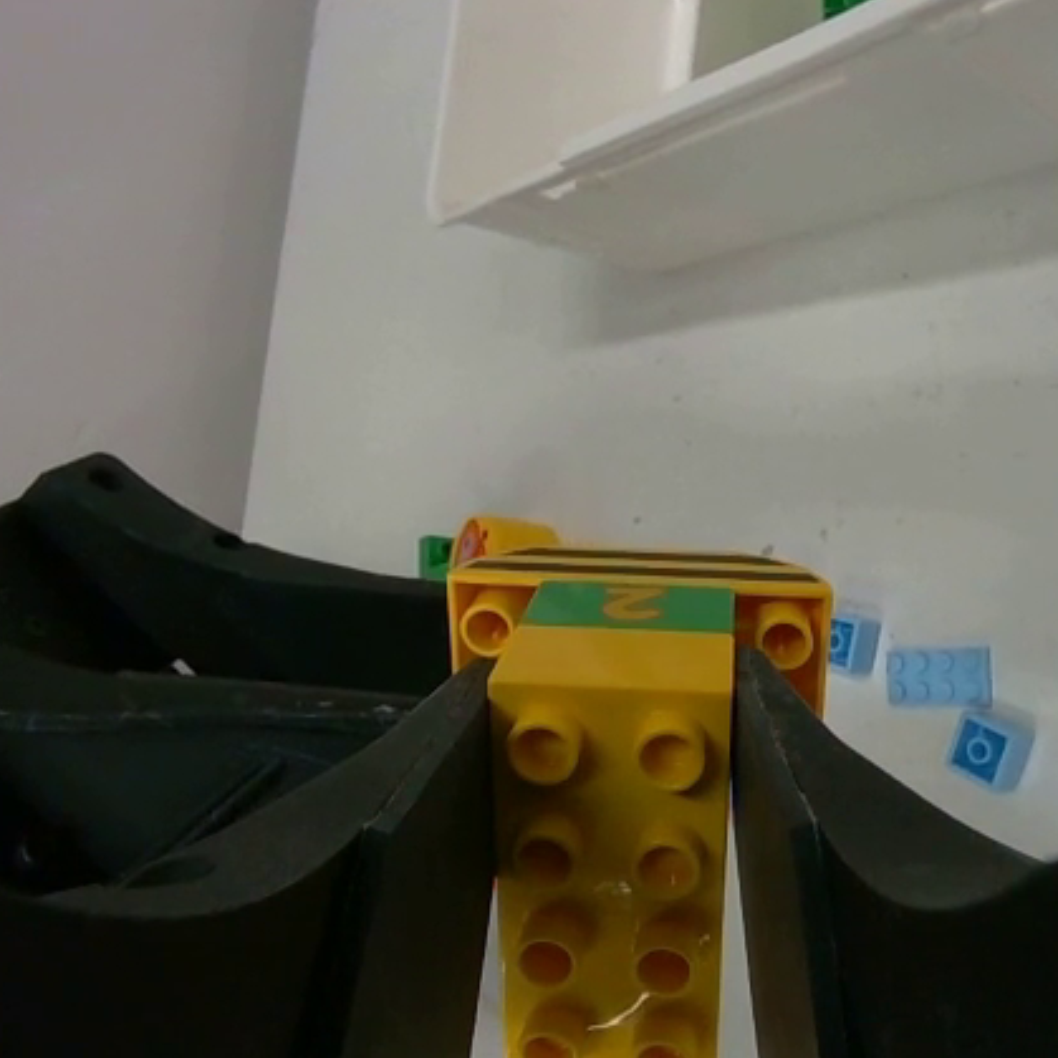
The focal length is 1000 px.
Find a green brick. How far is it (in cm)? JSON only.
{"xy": [566, 602], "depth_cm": 15.3}
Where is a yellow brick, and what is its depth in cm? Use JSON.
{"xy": [607, 715], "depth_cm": 12.7}
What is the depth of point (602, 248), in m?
0.360
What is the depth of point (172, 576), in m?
0.210
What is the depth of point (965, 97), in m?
0.231
